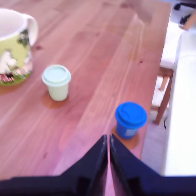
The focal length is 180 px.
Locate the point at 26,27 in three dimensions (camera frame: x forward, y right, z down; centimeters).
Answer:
(24.5, -9.3, -9.2)

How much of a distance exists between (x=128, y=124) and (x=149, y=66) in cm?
16.8

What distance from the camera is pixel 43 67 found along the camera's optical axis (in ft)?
1.009

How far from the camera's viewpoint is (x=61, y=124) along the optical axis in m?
0.239

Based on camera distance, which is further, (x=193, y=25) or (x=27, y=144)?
(x=193, y=25)

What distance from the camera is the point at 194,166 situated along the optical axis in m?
0.198

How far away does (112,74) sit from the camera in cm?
30.8

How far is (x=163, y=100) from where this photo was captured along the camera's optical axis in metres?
0.972

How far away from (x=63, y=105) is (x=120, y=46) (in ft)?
0.596

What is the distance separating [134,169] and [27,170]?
156 millimetres

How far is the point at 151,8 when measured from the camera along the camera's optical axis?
19.44 inches

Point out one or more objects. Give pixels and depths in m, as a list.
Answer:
- green capsule (57, 81): 0.231 m
- blue capsule (130, 119): 0.201 m
- wooden bench (91, 53): 0.344 m

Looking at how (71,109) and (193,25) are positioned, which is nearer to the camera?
(71,109)

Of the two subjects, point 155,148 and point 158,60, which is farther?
point 155,148

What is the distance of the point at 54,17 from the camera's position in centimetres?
42.1

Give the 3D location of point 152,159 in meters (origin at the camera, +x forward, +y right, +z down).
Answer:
(0.977, 0.292, 0.329)

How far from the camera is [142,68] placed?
1.068 ft
